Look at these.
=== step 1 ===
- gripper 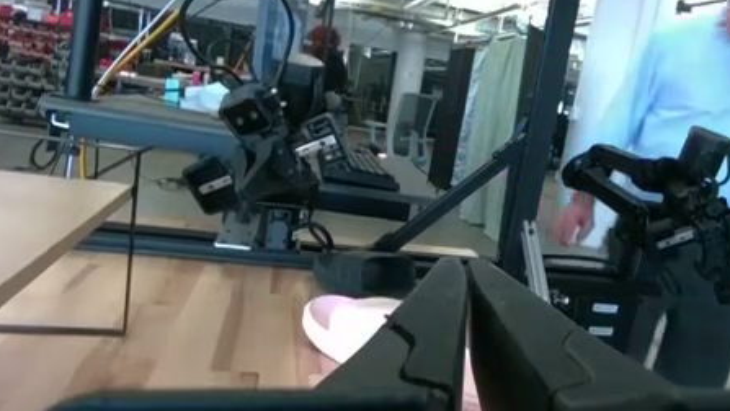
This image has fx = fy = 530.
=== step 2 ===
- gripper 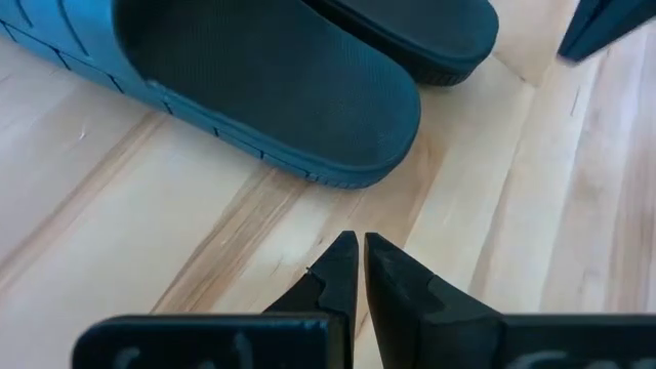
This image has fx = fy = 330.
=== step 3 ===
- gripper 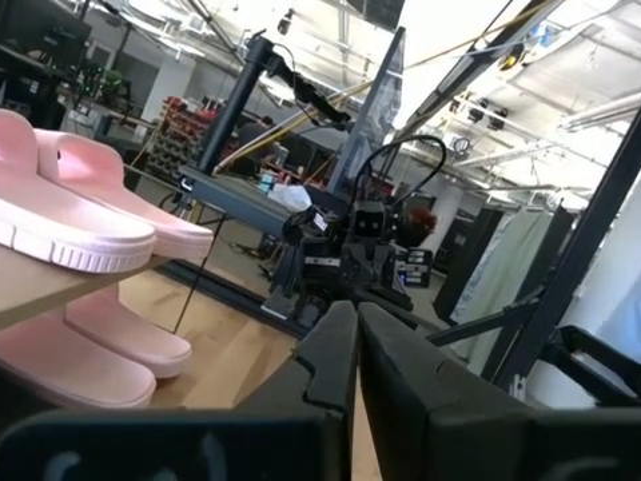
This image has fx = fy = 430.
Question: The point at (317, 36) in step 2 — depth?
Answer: approx. 7.0 inches

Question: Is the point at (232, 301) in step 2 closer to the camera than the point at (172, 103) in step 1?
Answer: yes

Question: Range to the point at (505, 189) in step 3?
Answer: approx. 167.1 inches

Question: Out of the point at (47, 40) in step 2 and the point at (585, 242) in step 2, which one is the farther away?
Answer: the point at (585, 242) in step 2

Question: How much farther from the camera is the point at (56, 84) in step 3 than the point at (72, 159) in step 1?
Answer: 97.3 inches

